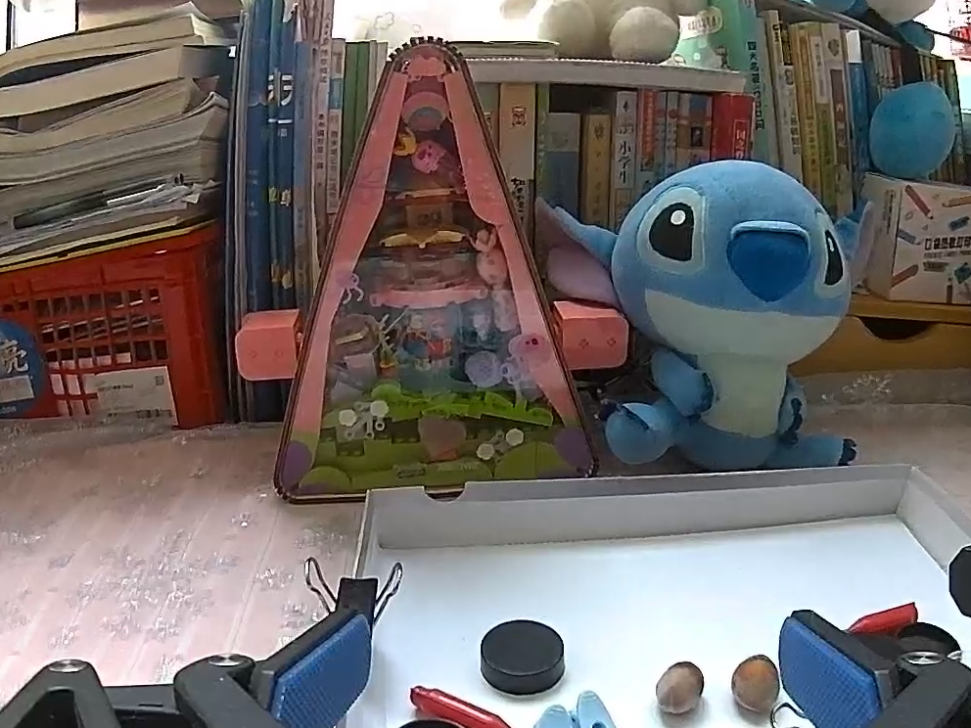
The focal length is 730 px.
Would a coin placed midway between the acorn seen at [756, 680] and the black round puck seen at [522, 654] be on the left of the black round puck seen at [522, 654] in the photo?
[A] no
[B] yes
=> [A]
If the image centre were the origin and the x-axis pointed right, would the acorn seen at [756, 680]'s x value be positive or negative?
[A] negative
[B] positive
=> [B]
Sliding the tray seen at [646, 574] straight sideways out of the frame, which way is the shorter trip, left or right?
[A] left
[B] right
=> [B]
